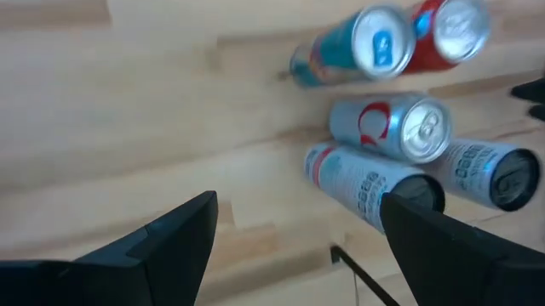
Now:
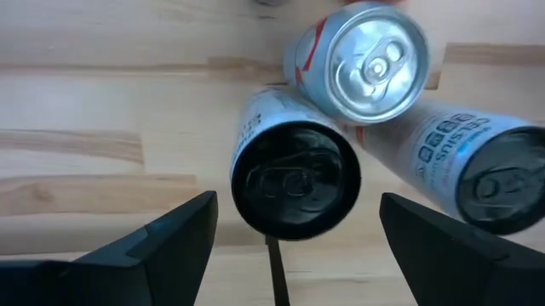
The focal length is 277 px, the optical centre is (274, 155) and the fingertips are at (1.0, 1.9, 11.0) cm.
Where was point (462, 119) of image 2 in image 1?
[477, 149]
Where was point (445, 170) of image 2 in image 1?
[479, 180]
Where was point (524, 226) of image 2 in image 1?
[523, 203]
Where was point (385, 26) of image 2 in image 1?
[427, 107]
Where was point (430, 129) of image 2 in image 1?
[458, 157]
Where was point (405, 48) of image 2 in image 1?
[438, 116]
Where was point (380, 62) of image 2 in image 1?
[428, 127]
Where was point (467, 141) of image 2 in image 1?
[487, 162]
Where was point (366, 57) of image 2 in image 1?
[420, 126]
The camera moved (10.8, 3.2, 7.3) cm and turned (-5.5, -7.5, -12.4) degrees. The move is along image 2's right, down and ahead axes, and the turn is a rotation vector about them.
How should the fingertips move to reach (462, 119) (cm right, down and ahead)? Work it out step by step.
In image 1: (477, 149)
Lens distortion: small
With the camera's turn undone = (477, 149) rotated by (5.5, 7.5, 12.4) degrees = (538, 173)
Parallax in x = 538 - 462 = 76 px
Pixels from centre = 538 - 274 = 264 px
Depth = (focal length * move right - pixels from centre * move ahead) / parallax = (277 * 10.8 - 264 * 7.3) / 76 = (2991.6 - 1927.2) / 76 = 1064.4 / 76 = 14.0 cm
Right of the camera ≈ 9.7 cm
Down from the camera ≈ -1.9 cm
From the fingertips = (right, down, depth) - fingertips = (9.7, -1.9, 14.0) - (1.0, 1.9, 11.0) = (8.7, -3.8, 3.0) cm
If I closed now, would that point be between the fingertips? no
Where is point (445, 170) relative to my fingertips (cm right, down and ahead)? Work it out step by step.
In image 1: (479, 180)
Lens distortion: small
With the camera's turn undone = (479, 180) rotated by (5.5, 7.5, 12.4) degrees = (529, 207)
Parallax in x = 529 - 445 = 84 px
Pixels from centre = 529 - 274 = 255 px
Depth = (focal length * move right - pixels from centre * move ahead) / parallax = (277 * 10.8 - 255 * 7.3) / 84 = (2991.6 - 1861.5) / 84 = 1130.1 / 84 = 13.5 cm
Right of the camera = (x - centre x) * depth / focal length = (445 - 274) * 13.5 / 277 = 8.3 cm
Down from the camera = (y - centre y) * depth / focal length = (170 - 155) * 13.5 / 277 = 0.7 cm
From the fingertips = (right, down, depth) - fingertips = (8.3, 0.7, 13.5) - (1.0, 1.9, 11.0) = (7.3, -1.2, 2.5) cm
If I closed now, would that point be between the fingertips? no
